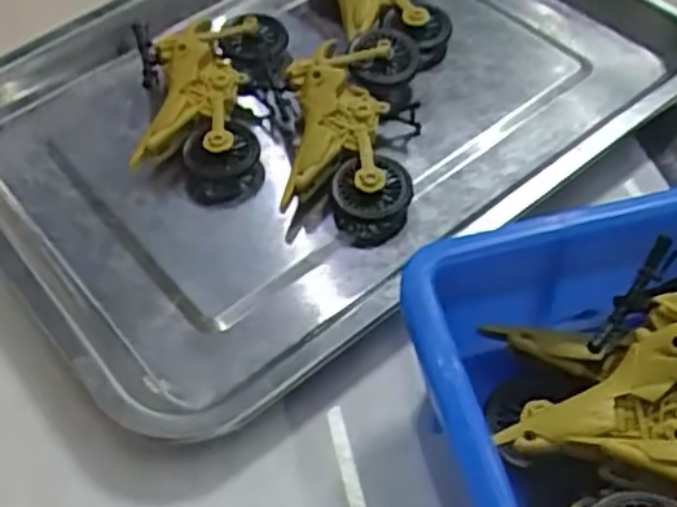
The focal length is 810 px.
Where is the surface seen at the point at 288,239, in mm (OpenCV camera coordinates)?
(-24, -7, 390)

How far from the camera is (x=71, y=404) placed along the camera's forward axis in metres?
0.332

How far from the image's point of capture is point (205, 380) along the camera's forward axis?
13.15 inches

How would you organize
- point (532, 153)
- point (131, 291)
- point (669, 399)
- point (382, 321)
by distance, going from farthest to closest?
point (532, 153) → point (131, 291) → point (382, 321) → point (669, 399)

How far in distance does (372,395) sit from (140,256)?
0.427 feet

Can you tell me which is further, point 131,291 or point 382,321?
point 131,291

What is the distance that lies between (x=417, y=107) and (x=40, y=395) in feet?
0.728

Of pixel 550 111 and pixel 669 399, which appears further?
pixel 550 111

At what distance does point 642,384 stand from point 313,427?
0.407ft

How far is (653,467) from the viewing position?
0.249 meters

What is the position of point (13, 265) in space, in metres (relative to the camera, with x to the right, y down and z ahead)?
(-0.141, 0.005, 0.354)

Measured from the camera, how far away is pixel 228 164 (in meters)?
0.395

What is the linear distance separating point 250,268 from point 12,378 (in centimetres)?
11.2

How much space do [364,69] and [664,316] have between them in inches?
8.25

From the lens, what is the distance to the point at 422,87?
435 millimetres

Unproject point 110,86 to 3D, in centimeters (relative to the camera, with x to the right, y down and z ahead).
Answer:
(-12.5, -9.2, 44.8)

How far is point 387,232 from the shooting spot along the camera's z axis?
1.230 feet

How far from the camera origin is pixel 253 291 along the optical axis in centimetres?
36.6

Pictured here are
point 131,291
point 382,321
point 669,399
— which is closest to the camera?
point 669,399

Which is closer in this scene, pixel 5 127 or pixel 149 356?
pixel 149 356

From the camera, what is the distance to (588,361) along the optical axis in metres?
0.300

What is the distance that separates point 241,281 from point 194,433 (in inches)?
3.47

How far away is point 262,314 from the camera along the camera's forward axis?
0.364 meters
